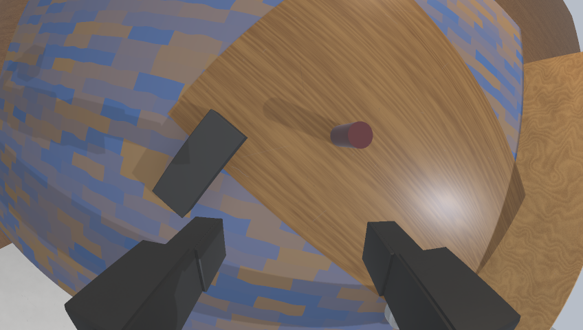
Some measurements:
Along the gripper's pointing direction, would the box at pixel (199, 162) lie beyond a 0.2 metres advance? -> No
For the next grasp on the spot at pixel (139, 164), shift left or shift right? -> Left
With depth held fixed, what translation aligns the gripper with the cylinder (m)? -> Right 0.048 metres, up 0.054 metres
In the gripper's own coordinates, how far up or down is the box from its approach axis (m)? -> Up 0.029 metres
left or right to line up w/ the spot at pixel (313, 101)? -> Right
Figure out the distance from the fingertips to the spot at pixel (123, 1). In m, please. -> Around 0.365 metres
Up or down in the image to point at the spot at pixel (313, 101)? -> Up
